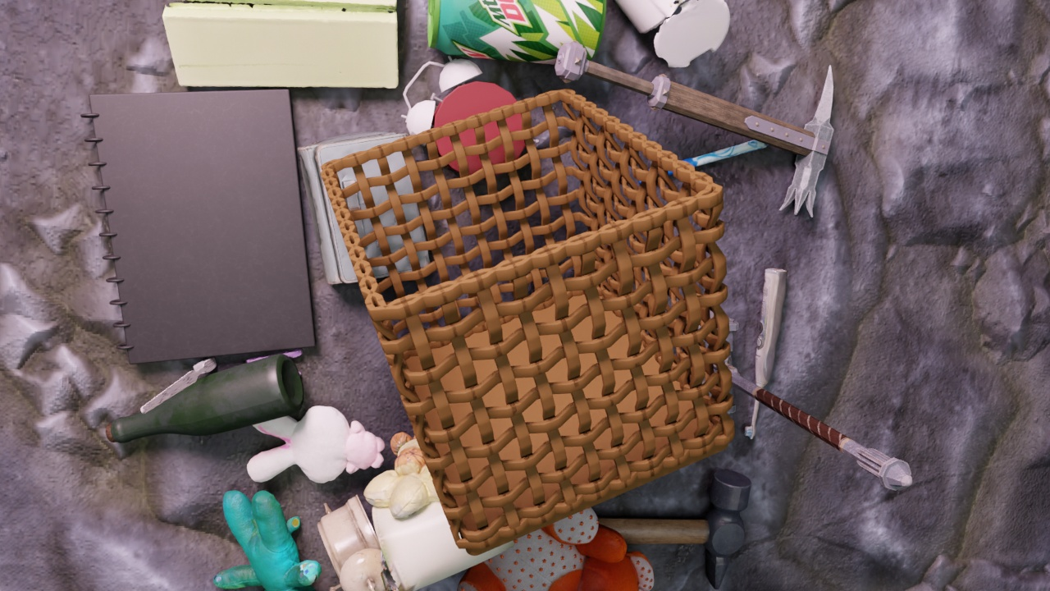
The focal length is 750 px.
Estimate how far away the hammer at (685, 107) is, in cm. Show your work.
Edges: (554, 70), (833, 96)
Real size across the line of sight ~ 25.8 cm
Size in pixels = sqrt((833 - 554)**2 + (96 - 70)**2) = 280 px
Depth = focal length * real size / size in pixels = 750 * 25.8 / 280 = 69.1 cm
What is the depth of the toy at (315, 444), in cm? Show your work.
Edges: (250, 459), (383, 460)
Real size across the line of sight ~ 12.6 cm
Size in pixels = sqrt((383 - 250)**2 + (460 - 459)**2) = 133 px
Depth = focal length * real size / size in pixels = 750 * 12.6 / 133 = 71.1 cm
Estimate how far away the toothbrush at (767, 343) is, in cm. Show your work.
Edges: (774, 268), (753, 437)
Real size across the line of sight ~ 18.1 cm
Size in pixels = sqrt((774 - 753)**2 + (437 - 268)**2) = 170 px
Depth = focal length * real size / size in pixels = 750 * 18.1 / 170 = 79.9 cm
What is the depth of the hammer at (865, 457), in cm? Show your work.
Edges: (732, 380), (911, 484)
Real size across the line of sight ~ 17.5 cm
Size in pixels = sqrt((911 - 732)**2 + (484 - 380)**2) = 207 px
Depth = focal length * real size / size in pixels = 750 * 17.5 / 207 = 63.4 cm
